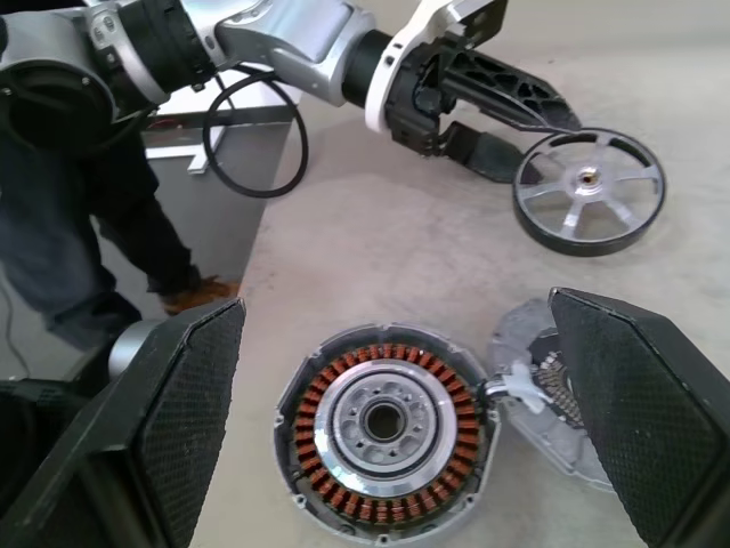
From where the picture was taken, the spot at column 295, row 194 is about 31.1 centimetres away.
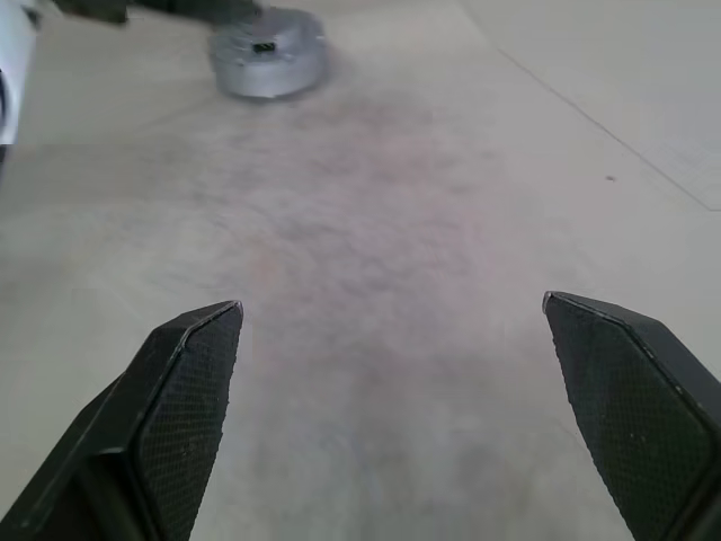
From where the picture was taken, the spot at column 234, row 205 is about 25.0 centimetres away.
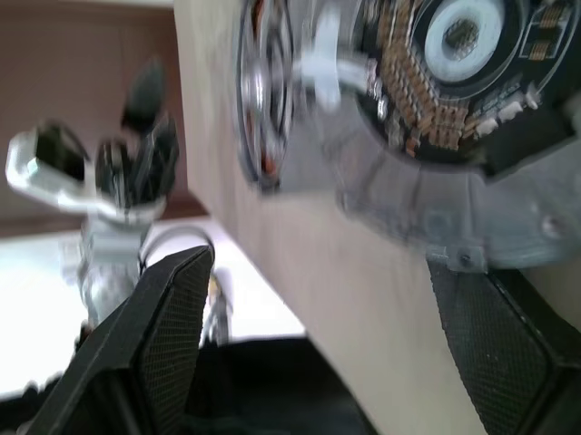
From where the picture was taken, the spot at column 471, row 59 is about 7.7 centimetres away.
